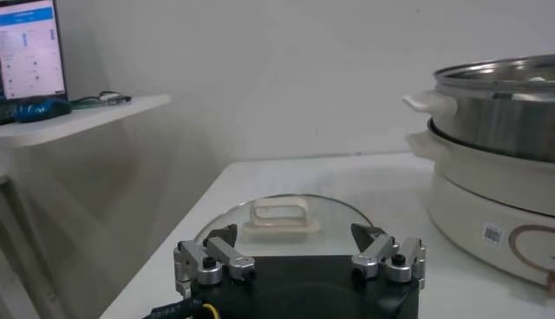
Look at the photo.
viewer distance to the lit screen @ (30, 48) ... 658 millimeters
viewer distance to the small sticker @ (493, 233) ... 312 millimeters
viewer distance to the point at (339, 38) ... 650 millimeters
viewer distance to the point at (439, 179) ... 387 millimeters
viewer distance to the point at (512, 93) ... 261 millimeters
